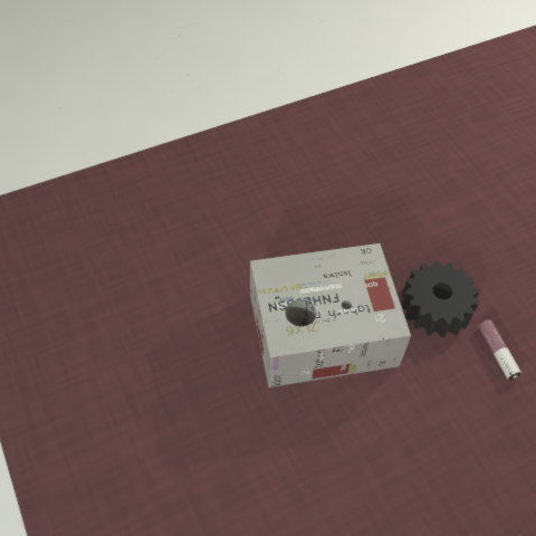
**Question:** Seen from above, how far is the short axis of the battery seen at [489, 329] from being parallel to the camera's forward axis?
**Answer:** 72°

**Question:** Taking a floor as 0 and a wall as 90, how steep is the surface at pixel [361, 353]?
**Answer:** 90°

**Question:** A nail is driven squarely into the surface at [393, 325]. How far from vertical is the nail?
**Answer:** 0°

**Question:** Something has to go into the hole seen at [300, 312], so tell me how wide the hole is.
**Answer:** 2 cm

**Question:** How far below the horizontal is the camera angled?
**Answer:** 55°

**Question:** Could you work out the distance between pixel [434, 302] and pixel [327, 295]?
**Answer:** 8 cm

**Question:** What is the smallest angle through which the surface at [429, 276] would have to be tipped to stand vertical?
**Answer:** 90°

